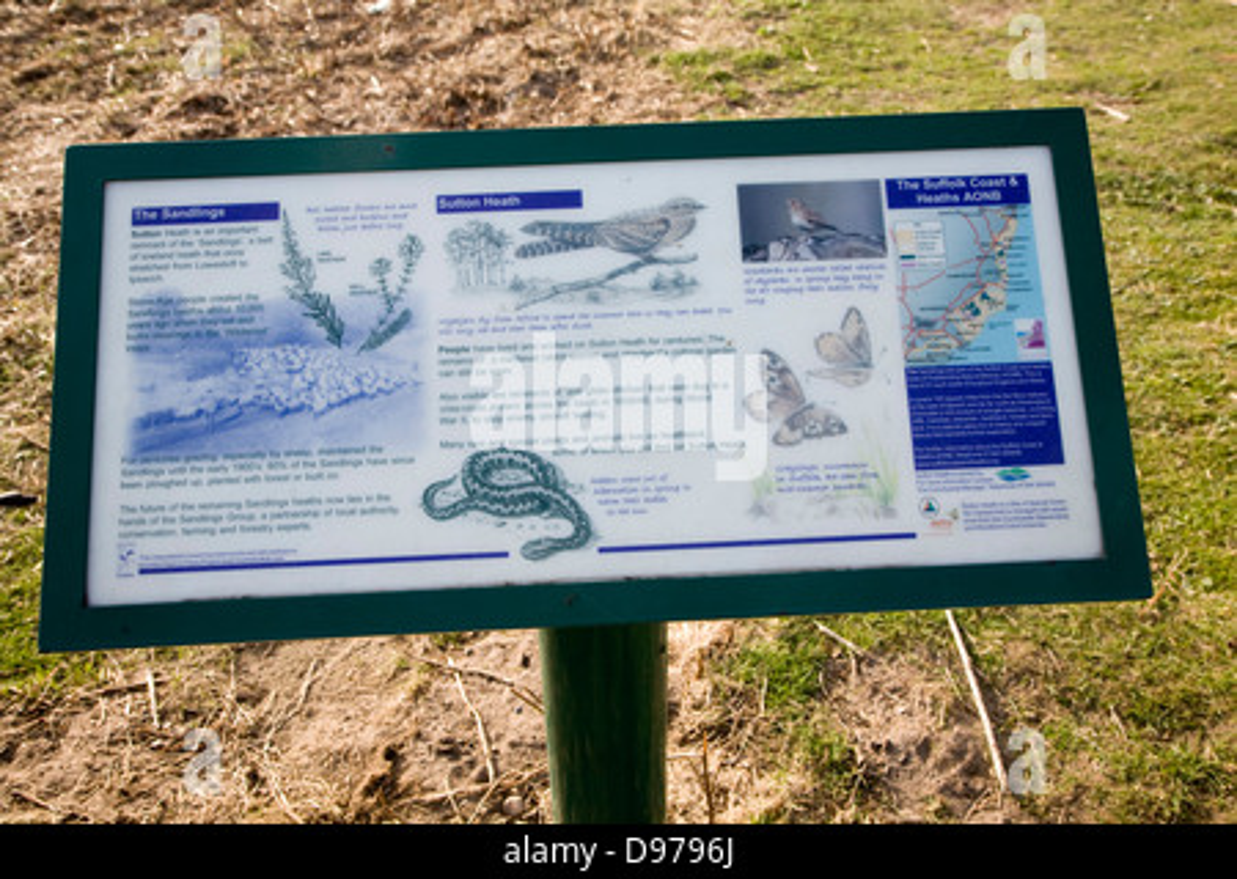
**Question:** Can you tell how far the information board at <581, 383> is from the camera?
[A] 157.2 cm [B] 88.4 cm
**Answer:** B

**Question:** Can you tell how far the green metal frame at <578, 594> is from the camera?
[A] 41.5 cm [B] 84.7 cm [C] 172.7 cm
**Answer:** B

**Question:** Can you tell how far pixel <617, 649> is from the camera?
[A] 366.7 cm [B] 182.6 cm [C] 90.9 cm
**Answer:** C

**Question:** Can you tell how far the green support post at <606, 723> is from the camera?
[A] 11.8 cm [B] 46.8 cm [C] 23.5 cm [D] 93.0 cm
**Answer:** D

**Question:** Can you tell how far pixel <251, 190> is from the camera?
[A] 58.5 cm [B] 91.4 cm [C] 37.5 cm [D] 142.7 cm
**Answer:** B

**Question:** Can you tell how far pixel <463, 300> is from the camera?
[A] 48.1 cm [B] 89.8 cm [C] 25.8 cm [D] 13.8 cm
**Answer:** B

